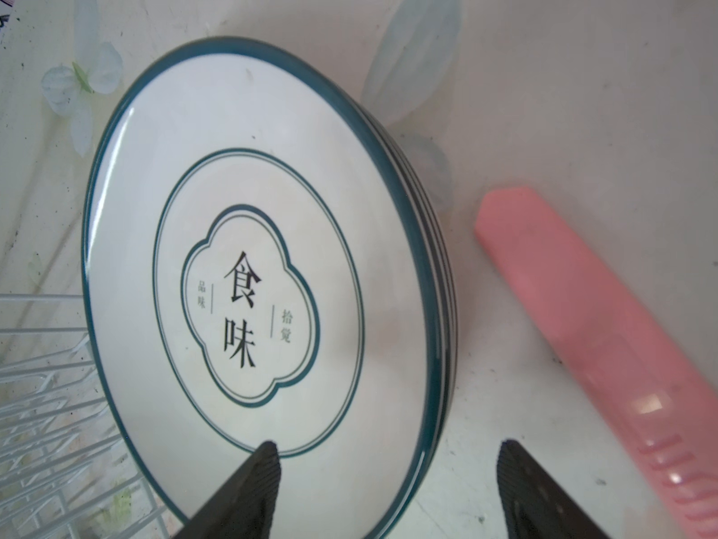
Along the line the hand is pointing, how far ahead of the fingertips does the plates at (265, 280) lie?
Answer: 5.7 cm
Estimate the left/right move needed to align the gripper with the plates at (265, 280).
Answer: left 5.2 cm
In the robot's wrist image, does the tool tip move up or down to aim at the plates at (265, 280)?
Answer: up
